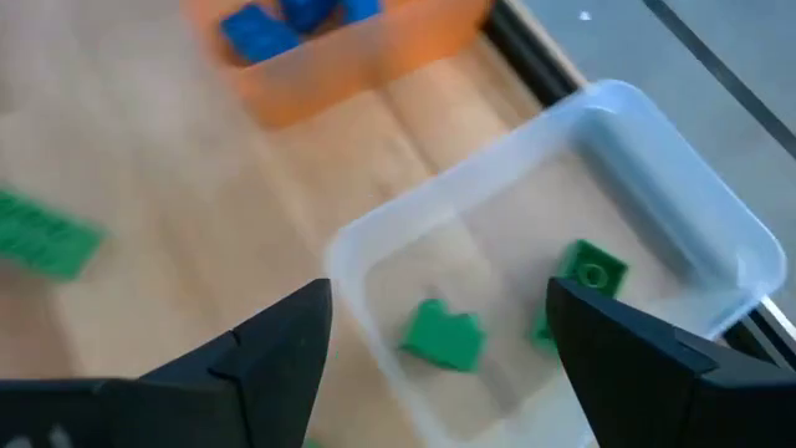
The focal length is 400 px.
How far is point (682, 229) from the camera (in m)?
0.232
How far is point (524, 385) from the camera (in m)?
0.226
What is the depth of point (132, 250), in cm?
23.1
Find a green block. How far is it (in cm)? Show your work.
Location: (445, 336)
Endpoints: (410, 320), (482, 352)
Size in the image = √((482 - 410)² + (352 - 320)²) = 79 px
True size ≈ 3.2 cm
Depth = focal length · true size / size in the image = 400 · 3.2 / 79 = 16.2 cm
